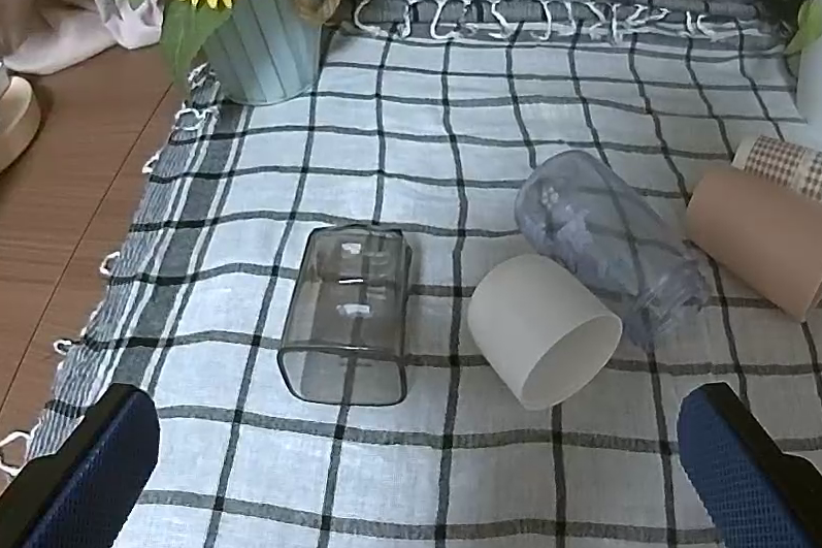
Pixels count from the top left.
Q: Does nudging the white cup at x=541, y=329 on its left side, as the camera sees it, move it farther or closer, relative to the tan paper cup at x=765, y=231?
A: closer
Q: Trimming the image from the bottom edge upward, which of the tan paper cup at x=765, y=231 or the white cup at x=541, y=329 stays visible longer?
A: the tan paper cup
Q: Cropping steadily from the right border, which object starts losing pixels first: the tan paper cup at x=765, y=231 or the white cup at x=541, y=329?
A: the tan paper cup
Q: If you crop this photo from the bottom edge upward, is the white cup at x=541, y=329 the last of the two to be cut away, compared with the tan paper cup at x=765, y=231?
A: no
